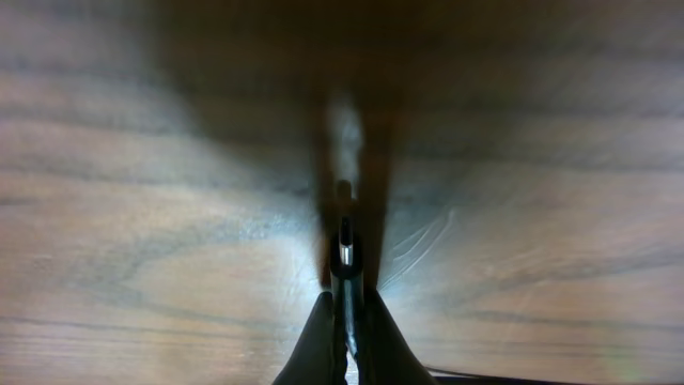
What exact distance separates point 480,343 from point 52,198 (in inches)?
5.24

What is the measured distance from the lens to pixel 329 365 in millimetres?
61

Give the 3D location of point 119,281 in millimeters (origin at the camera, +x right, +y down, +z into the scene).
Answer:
(-60, 25, 94)

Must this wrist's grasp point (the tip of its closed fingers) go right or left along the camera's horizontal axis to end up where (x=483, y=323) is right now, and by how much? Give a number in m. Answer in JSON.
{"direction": "right", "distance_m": 0.047}

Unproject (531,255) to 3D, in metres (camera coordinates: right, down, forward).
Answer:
(0.045, 0.015, 0.080)

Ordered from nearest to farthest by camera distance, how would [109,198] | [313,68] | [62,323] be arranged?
[313,68] < [109,198] < [62,323]

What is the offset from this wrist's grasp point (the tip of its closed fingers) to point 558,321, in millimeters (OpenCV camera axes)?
(70, 7, 14)

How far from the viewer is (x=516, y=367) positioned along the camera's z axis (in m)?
0.145

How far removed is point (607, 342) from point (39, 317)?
0.197 metres

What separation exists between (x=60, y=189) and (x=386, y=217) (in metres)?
0.064

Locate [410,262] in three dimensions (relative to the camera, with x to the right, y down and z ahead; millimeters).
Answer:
(17, 17, 83)

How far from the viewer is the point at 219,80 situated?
0.048 meters

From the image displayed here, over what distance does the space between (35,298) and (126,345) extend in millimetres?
42

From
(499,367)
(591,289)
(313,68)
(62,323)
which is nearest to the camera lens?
(313,68)

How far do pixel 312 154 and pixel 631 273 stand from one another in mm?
87

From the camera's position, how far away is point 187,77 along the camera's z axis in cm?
4.8

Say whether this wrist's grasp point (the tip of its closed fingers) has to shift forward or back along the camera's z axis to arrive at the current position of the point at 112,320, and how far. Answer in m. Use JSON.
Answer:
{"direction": "forward", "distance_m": 0.020}

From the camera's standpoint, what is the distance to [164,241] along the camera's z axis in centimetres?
7.8

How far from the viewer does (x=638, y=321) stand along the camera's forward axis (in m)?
0.109

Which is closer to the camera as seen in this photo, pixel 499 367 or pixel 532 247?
pixel 532 247

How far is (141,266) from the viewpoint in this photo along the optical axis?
0.287 feet

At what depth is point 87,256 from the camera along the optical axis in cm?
8.4

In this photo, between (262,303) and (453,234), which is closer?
(453,234)

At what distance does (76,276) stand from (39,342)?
0.069 metres

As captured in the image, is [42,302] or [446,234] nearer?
[446,234]

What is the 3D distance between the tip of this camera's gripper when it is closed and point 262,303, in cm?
2.4

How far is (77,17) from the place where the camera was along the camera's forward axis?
0.042m
